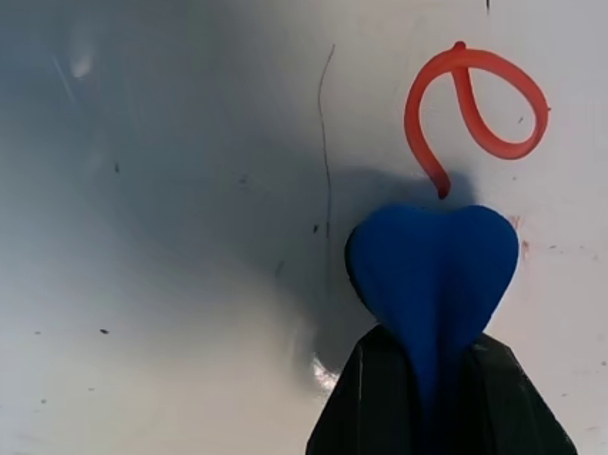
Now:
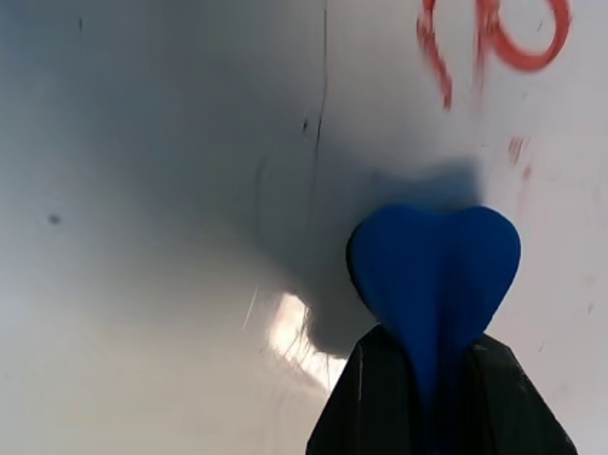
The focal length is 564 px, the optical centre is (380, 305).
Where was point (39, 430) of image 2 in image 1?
out of view
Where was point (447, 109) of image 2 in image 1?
[443, 200]
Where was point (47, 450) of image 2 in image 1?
out of view
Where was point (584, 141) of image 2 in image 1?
[577, 211]
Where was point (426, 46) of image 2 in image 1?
[417, 150]
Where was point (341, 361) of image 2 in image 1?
hidden
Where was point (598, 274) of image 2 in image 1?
[607, 327]
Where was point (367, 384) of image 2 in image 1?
on the gripper
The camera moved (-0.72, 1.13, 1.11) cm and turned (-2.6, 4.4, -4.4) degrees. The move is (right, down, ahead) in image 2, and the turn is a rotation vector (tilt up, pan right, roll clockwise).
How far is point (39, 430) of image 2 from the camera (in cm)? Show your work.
Match in image 1: out of view, so can't triangulate
Depth ≈ 12.2 cm
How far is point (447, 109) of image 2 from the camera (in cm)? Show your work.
Match in image 1: (443, 200)
Lens distortion: small
With the camera's turn undone = (443, 200) rotated by (2.6, -4.4, 4.4) degrees = (409, 178)
Shift in y = 178 - 109 = 69 px
Pixels from centre = 178 - 305 = -127 px
Depth = (focal length × move down - pixels from centre × move ahead) / shift = (564 × 1.13 - (-127) × 1.11) / 69 = (637.32 - (-140.97)) / 69 = 778.29 / 69 = 11.3 cm
